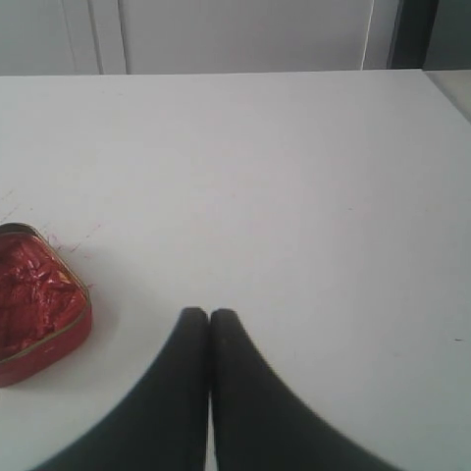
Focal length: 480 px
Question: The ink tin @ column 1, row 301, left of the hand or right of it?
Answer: Left

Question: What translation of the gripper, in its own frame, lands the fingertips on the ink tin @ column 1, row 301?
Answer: 12.9 cm left, 8.6 cm down, 17.3 cm forward

